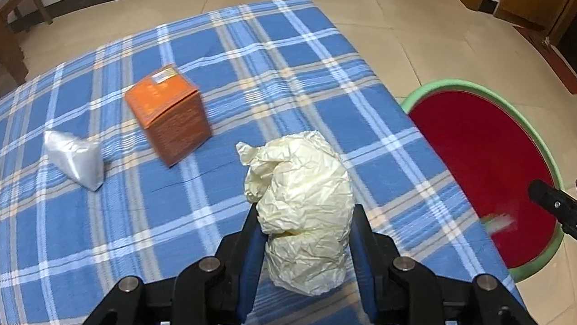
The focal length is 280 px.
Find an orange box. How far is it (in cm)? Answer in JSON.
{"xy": [169, 117], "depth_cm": 16.0}
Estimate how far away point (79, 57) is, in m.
0.251
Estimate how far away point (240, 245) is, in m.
0.085
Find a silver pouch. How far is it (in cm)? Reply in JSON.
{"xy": [76, 160], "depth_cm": 15.1}
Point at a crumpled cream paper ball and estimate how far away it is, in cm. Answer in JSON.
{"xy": [300, 176], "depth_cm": 10.1}
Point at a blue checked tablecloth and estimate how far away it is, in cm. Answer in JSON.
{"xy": [268, 57], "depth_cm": 26.3}
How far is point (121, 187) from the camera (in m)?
0.174
